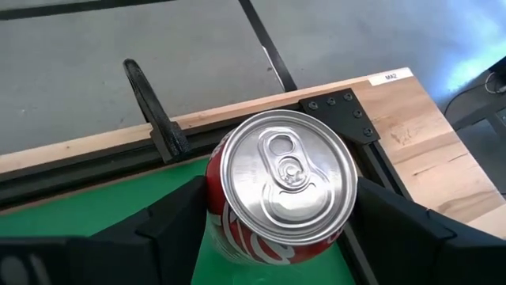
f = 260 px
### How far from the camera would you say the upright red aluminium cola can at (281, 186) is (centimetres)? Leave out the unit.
9.4

